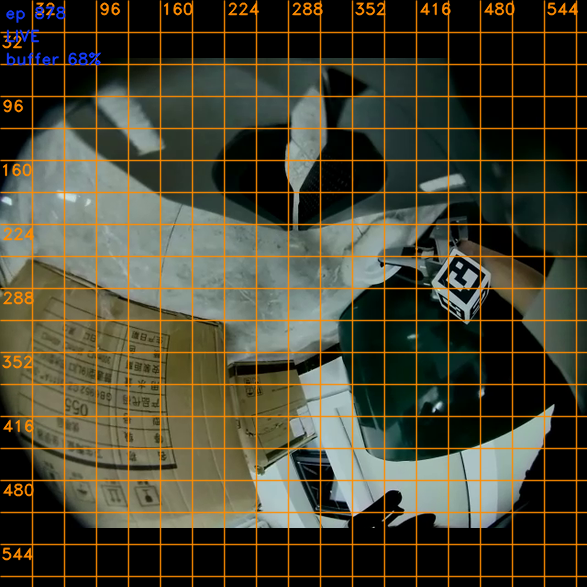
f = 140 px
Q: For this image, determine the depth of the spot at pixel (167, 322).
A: That's 22.8 centimetres.
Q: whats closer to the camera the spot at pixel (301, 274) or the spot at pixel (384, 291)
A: The spot at pixel (301, 274) is nearer the lens.
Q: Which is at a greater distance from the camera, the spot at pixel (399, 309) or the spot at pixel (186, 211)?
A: The spot at pixel (399, 309) is further away.
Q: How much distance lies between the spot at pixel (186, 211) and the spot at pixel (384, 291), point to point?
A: They're about 49.7 centimetres apart.
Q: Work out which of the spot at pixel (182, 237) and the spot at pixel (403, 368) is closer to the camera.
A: The spot at pixel (182, 237) is closest.
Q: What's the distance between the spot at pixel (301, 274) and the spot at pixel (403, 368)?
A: roughly 36.1 centimetres
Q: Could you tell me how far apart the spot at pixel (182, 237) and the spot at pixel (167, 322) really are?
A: Approximately 19.0 centimetres.
